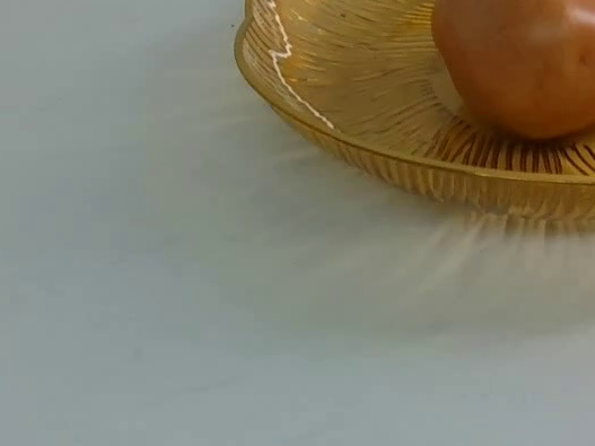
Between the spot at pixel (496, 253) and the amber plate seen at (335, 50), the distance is 126 mm.
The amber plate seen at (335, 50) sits 419 mm from the camera.
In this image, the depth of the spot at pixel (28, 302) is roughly 341 mm.
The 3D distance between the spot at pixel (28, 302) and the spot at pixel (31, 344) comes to 22 mm.
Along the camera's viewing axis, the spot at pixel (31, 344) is 324 mm out.
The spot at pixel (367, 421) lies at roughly 285 mm from the camera.
